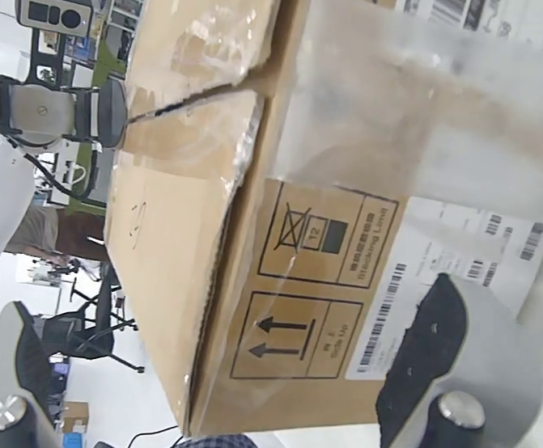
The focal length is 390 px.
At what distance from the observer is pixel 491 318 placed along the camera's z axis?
83mm

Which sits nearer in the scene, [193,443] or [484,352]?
[484,352]

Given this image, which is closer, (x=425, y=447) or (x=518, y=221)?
(x=425, y=447)

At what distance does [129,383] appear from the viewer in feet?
9.248

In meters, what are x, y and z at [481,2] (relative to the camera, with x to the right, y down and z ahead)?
(0.067, -0.070, 0.134)

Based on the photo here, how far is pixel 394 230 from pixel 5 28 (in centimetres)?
588.7

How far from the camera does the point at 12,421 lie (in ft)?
0.220

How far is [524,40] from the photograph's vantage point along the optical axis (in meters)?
0.145

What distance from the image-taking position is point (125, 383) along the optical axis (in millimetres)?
2929

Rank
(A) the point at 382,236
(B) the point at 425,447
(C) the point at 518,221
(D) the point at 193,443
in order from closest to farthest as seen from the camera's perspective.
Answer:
1. (B) the point at 425,447
2. (A) the point at 382,236
3. (C) the point at 518,221
4. (D) the point at 193,443

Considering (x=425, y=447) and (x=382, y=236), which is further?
(x=382, y=236)

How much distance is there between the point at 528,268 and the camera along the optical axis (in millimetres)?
182

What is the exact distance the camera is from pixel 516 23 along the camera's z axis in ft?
0.467

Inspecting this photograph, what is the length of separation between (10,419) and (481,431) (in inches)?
3.59

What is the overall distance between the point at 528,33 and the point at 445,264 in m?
0.086

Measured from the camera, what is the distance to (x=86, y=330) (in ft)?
7.914

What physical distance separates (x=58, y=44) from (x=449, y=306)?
0.427 metres

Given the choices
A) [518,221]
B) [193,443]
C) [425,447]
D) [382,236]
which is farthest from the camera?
[193,443]

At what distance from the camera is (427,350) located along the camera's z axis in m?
0.087

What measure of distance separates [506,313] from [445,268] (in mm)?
76

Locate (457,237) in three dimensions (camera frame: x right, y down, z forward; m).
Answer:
(0.072, 0.006, 0.157)

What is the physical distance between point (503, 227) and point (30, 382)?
0.179 meters

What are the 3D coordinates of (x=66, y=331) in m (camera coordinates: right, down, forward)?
(-1.348, 0.699, 2.348)
